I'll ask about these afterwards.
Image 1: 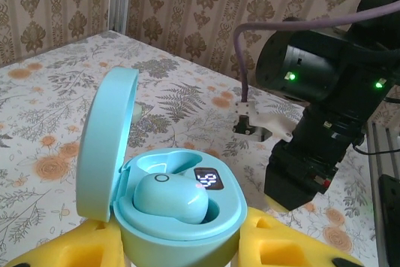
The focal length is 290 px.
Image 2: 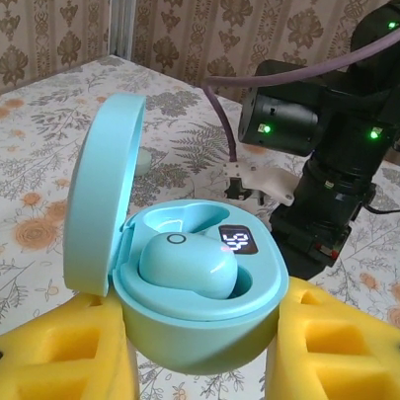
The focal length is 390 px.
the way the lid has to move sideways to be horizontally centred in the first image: right.
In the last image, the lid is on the left.
